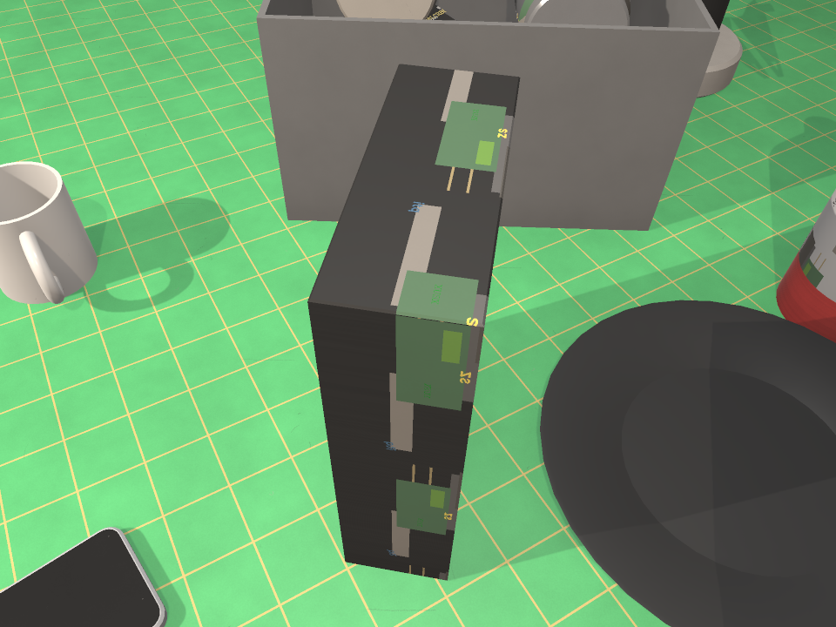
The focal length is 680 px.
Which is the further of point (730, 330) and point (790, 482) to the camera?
point (730, 330)

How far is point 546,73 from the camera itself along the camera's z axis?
1.528ft

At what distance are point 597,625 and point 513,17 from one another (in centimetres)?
51.8

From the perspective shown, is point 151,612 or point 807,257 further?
point 807,257

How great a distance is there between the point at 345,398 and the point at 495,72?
298mm

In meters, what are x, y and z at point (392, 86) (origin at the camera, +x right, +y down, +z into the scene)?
(-0.012, -0.102, 0.306)

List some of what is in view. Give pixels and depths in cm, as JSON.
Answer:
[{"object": "mug", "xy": [42, 233], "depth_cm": 46.4}]

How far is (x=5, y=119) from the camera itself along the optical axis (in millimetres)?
656

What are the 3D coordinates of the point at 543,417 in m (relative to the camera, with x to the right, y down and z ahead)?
(0.078, 0.065, 0.425)

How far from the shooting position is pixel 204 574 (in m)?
0.372

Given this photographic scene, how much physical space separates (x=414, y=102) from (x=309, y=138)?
0.228 meters

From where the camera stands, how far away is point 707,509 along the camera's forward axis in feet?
1.309

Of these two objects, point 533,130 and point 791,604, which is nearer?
point 791,604

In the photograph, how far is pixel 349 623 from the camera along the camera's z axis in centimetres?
35.7

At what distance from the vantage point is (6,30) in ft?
2.536

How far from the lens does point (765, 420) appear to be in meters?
0.442

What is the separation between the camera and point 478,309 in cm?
21.7

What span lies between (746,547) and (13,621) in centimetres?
39.2
